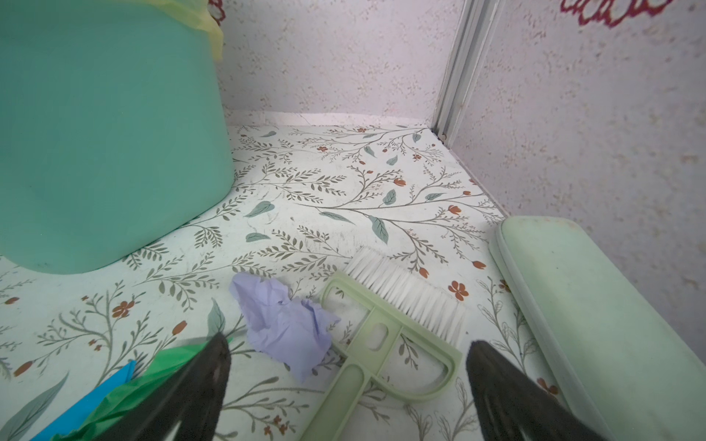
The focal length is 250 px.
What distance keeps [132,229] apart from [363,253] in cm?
19.8

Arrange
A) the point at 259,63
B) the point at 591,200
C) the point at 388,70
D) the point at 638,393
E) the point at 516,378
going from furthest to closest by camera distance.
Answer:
the point at 388,70 → the point at 259,63 → the point at 591,200 → the point at 638,393 → the point at 516,378

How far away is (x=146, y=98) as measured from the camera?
170 mm

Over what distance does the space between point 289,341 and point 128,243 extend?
16.3 cm

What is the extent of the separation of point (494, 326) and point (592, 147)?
0.217 m

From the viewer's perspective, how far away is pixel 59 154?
0.149 meters

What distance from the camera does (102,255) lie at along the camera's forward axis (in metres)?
0.201

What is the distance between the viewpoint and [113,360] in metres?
0.159

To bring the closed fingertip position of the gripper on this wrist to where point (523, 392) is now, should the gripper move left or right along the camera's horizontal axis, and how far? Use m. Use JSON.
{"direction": "right", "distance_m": 0.048}

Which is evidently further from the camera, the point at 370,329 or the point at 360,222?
the point at 360,222

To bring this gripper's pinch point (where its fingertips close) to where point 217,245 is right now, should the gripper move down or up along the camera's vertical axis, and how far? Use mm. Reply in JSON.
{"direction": "up", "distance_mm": 23}

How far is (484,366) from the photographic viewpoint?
84mm

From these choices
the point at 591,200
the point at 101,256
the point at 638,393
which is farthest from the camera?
the point at 591,200

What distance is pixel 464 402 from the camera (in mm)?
156

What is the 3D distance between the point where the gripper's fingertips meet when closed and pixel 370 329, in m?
0.096

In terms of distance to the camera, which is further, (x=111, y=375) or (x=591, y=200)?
(x=591, y=200)

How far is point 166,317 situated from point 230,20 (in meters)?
0.385

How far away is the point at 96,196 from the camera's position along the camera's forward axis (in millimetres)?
175

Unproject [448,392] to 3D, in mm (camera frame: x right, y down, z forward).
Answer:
(63, 108, 160)

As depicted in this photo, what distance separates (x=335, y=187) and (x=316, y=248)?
0.094 metres

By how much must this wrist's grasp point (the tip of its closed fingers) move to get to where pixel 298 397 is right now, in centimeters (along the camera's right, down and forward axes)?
(-3.1, 5.5, 5.7)

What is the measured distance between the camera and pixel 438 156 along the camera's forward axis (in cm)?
37.9

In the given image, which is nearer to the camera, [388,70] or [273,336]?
[273,336]

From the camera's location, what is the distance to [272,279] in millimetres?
207

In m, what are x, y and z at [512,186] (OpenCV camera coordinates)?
(0.237, -0.038, 0.362)

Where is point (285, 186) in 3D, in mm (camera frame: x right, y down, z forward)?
(-79, -32, 300)

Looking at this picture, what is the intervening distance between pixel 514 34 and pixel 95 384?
1.792 feet
